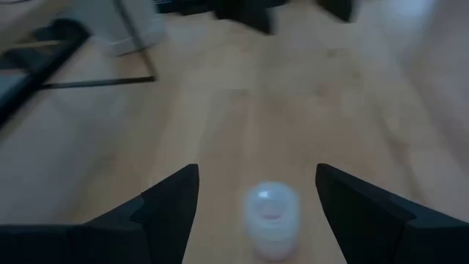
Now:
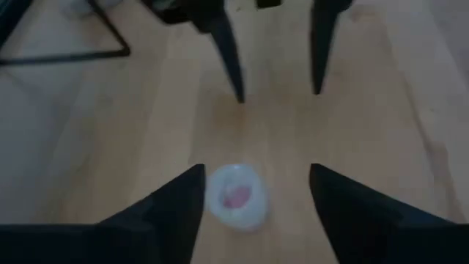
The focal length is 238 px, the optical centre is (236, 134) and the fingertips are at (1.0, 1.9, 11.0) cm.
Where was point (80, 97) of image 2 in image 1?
[111, 110]
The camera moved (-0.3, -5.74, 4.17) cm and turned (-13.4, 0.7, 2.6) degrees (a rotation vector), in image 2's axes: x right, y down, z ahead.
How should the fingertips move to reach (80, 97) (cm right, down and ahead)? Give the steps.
In image 1: (111, 110)
Lens distortion: small
Corrected for the turn = (111, 110) rotated by (13.4, -0.7, -2.6) degrees = (98, 57)
Parallax in y = 57 − 97 = -40 px
Pixels from centre = 57 − 134 = -77 px
Depth = (focal length × move down − pixels from centre × move ahead) ÷ parallax = (238 × (-5.74) − (-77) × 4.17) ÷ (-40) = (-1366.12 − (-321.09)) ÷ (-40) = -1045.03 ÷ (-40) = 26.1 cm
Right of the camera = (x − centre x) × depth ÷ focal length = (80 − 236) × 26.1 ÷ 238 = -17.1 cm
Down from the camera = (y − centre y) × depth ÷ focal length = (97 − 134) × 26.1 ÷ 238 = -4.1 cm
From the fingertips = (right, down, depth) − fingertips = (-17.1, -4.1, 26.1) − (1.0, 1.9, 11.0) = (-18.1, -6.0, 15.1) cm
Between the fingers? no
